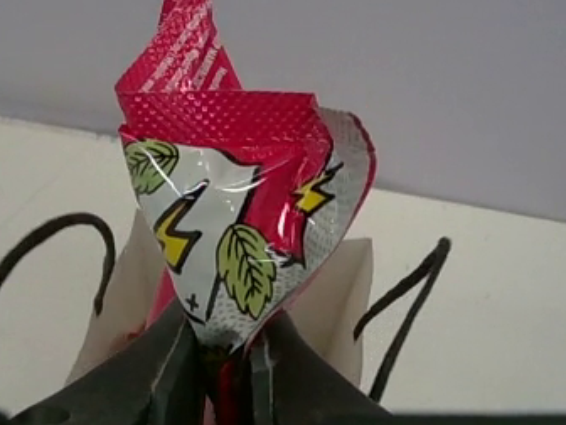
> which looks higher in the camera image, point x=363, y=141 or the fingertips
Point x=363, y=141.
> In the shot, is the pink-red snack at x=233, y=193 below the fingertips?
No.
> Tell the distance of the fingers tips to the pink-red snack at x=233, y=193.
Approx. 52 mm.
